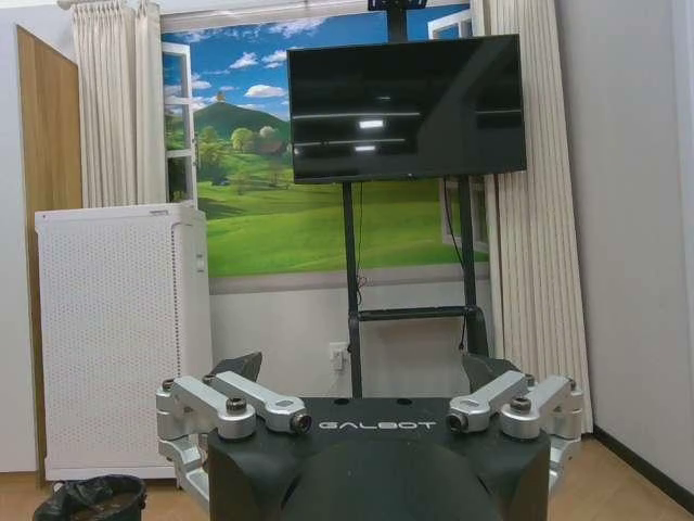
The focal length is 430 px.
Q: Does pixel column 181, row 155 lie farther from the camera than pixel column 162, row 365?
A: Yep.
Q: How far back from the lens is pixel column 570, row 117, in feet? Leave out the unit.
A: 5.9
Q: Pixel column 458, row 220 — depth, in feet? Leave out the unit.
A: 6.4
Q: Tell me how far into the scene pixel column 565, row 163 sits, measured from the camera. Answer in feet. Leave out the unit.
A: 5.9
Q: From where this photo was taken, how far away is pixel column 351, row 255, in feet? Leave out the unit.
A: 6.1
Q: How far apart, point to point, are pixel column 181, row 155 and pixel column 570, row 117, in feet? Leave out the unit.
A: 5.9
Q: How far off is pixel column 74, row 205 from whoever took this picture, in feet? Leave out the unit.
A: 6.1
